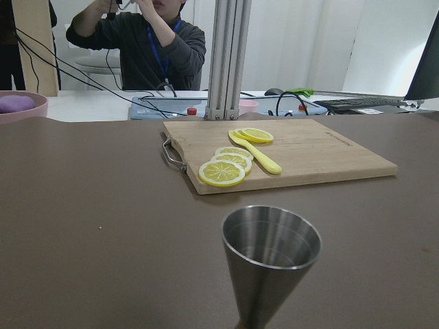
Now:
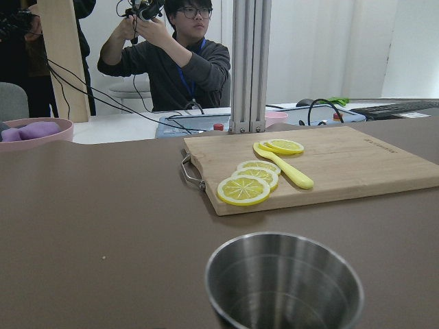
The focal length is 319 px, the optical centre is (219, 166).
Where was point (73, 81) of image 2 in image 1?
[42, 52]
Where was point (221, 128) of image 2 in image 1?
[194, 112]
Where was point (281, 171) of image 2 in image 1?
[254, 157]
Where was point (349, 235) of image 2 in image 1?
[309, 214]
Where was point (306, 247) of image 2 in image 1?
[286, 216]
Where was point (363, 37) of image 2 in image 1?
[330, 31]
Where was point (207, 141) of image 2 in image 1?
[186, 126]
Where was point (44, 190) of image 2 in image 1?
[32, 165]
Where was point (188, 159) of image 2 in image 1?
[168, 142]
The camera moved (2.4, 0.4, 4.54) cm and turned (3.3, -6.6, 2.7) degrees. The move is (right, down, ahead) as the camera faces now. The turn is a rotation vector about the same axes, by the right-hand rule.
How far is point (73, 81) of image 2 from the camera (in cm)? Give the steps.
Same point in image 1: (42, 52)
Lens distortion: small
Corrected for the turn = (42, 52) rotated by (-3.3, 6.6, -2.7) degrees = (86, 85)
Parallax in x = 86 - 73 = 13 px
Pixels from centre = 86 - 219 = -133 px
Depth = (focal length · move right - pixels from centre · move ahead) / parallax = (319 · 2.4 - (-133) · 4.54) / 13 = (765.6 - (-603.82)) / 13 = 1369.42 / 13 = 105.3 cm
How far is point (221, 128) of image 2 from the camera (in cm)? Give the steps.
Same point in image 1: (194, 112)
Lens distortion: small
Corrected for the turn = (194, 112) rotated by (-3.3, 6.6, -2.7) degrees = (229, 131)
Parallax in x = 229 - 221 = 8 px, too small to triangulate
Estimated depth ≈ 88.2 cm
